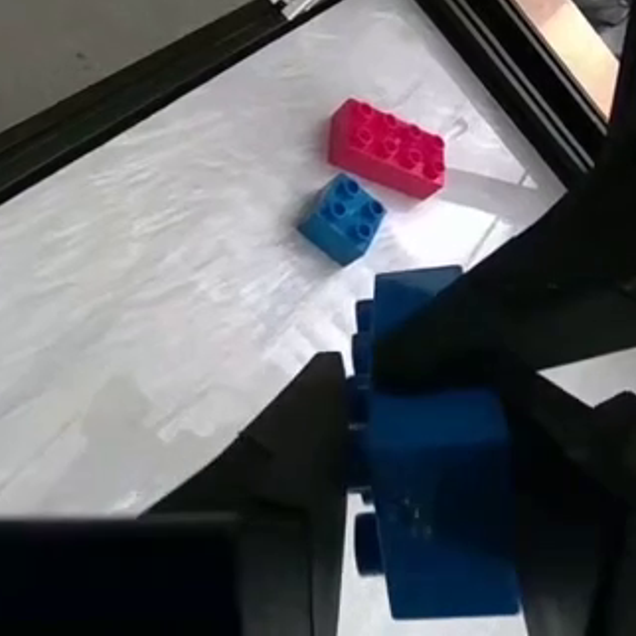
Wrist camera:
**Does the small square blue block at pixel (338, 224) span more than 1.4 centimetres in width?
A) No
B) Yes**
B

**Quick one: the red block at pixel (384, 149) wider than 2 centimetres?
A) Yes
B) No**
A

